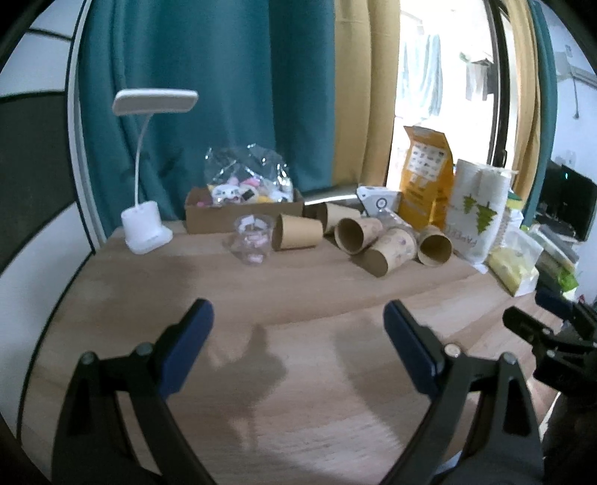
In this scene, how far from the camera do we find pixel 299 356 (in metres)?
0.243

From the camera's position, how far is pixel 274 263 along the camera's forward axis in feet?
1.312

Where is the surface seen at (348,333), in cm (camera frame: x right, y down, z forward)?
(6.7, 11.6, 27.3)

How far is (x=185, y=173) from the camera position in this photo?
494mm

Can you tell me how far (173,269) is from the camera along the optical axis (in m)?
0.360

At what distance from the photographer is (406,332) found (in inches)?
3.40

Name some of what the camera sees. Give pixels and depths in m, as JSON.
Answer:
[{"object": "wooden table", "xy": [298, 373], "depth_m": 0.223}, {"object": "white desk lamp", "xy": [143, 227], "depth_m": 0.402}, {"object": "yellow bag", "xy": [425, 179], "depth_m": 0.475}, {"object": "paper-cup pack", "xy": [476, 208], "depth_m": 0.367}]

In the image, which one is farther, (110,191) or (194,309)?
(110,191)

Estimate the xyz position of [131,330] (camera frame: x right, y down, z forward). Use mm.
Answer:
(-225, 119, 237)

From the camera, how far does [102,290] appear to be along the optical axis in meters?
0.287

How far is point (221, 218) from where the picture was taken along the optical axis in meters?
0.461

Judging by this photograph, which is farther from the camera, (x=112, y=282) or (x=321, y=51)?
(x=321, y=51)

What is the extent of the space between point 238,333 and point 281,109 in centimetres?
48.2

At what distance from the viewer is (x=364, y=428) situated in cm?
16.2

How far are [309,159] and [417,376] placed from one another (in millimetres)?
505

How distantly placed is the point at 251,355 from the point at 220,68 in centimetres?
54.2

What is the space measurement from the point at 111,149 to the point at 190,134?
0.192 m

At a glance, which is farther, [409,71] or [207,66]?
[409,71]
